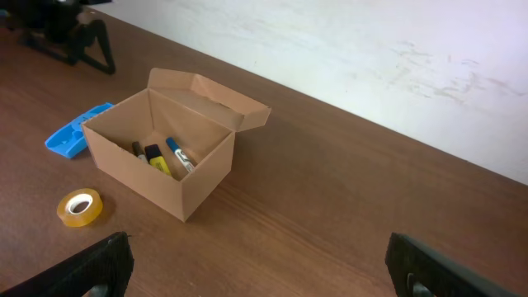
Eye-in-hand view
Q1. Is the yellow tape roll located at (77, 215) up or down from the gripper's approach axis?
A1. down

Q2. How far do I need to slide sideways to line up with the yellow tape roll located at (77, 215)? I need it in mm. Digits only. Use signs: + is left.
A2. 267

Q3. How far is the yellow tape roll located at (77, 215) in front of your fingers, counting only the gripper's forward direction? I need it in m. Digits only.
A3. 0.233

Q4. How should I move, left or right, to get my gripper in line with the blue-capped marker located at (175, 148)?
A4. left

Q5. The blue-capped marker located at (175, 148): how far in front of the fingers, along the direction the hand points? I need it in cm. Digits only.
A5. 39.1

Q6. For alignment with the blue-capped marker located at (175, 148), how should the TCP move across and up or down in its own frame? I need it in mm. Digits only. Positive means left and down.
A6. 168, 142

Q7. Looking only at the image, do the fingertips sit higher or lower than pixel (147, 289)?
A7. higher

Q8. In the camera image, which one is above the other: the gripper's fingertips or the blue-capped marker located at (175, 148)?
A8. the blue-capped marker located at (175, 148)

